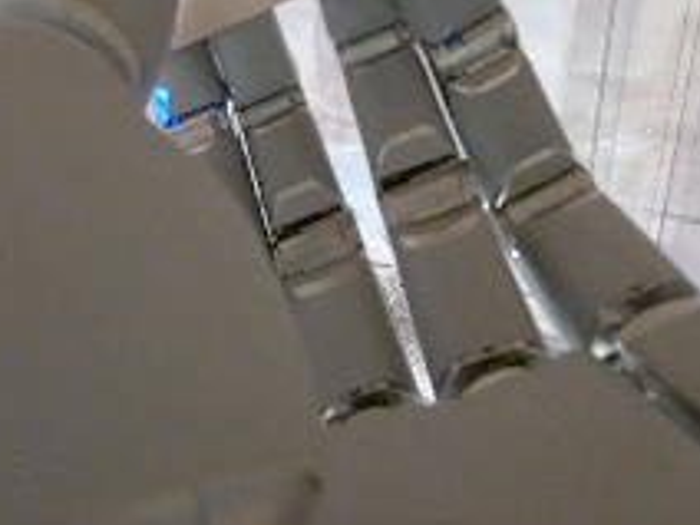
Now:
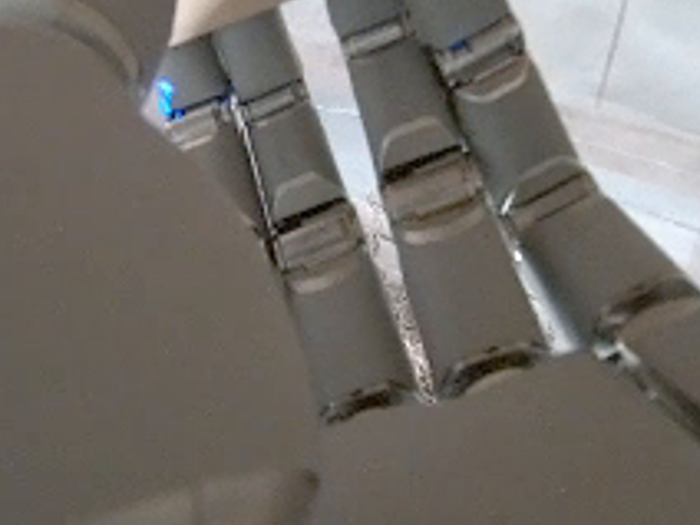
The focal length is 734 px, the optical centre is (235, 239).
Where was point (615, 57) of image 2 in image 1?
hidden
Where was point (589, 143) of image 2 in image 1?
hidden
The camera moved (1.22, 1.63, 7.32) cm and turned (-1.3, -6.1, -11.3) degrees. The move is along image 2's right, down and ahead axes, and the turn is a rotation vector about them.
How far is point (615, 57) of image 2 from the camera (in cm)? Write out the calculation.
Match in image 1: hidden, so can't triangulate
Depth ~ 45.8 cm
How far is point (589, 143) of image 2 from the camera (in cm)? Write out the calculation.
Match in image 1: hidden, so can't triangulate
Depth ~ 48.4 cm
